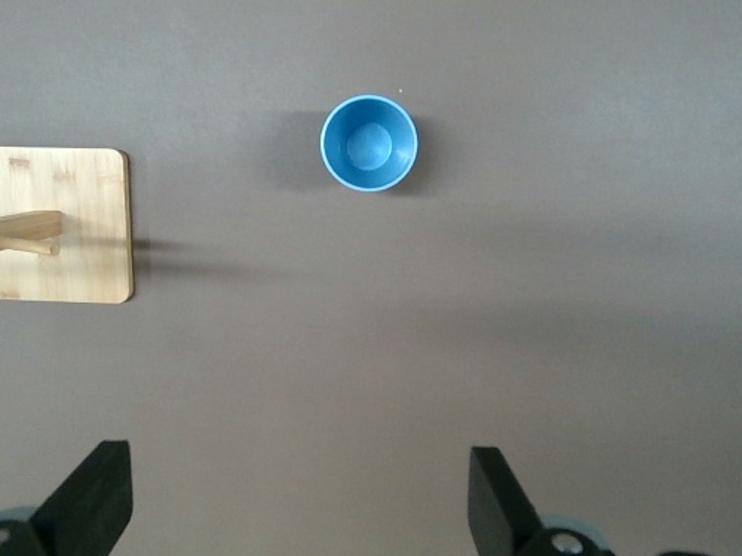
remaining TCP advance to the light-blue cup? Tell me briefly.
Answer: 0.419 meters more.
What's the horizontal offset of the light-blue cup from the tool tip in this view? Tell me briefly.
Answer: Around 0.042 meters to the right.
